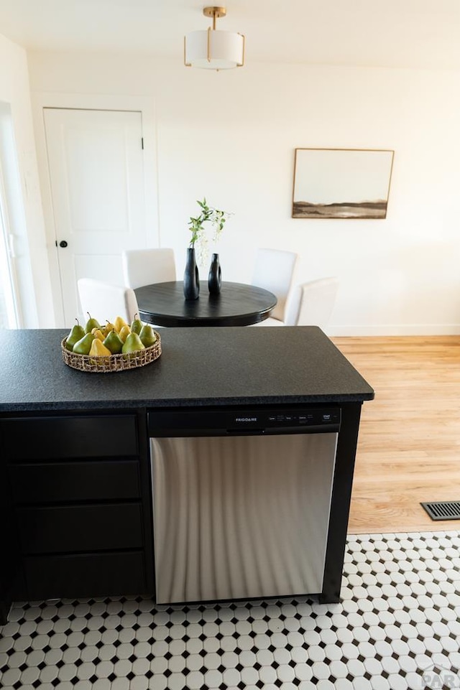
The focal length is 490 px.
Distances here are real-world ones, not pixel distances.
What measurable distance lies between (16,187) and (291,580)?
344 centimetres

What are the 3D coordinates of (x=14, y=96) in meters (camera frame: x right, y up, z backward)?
(-1.62, 1.87, -3.67)

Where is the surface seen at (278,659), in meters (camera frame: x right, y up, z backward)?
(0.17, -1.08, -1.67)

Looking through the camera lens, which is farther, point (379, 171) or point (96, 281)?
point (379, 171)

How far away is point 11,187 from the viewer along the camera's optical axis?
12.4 feet

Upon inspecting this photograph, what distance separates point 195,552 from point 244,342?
837 mm

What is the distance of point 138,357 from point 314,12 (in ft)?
8.04

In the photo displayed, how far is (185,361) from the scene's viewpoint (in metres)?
1.83

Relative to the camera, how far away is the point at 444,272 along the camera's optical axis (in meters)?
4.93

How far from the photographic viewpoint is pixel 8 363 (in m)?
1.77

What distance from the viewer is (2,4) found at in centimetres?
283

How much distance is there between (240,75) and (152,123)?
85 cm

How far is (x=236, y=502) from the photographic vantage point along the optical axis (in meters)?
1.65

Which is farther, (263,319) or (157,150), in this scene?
(157,150)

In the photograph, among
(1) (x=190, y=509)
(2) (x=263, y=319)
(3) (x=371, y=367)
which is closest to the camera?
(1) (x=190, y=509)

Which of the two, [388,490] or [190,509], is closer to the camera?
[190,509]

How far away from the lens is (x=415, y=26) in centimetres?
310

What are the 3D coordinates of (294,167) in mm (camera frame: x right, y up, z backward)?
(584, 1612, -4441)

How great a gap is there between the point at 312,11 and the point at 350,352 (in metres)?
2.71

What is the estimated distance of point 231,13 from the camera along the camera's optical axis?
9.62 ft

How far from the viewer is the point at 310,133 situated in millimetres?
4375

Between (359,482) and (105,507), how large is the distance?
59.2 inches

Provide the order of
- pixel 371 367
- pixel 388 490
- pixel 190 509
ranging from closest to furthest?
pixel 190 509 → pixel 388 490 → pixel 371 367
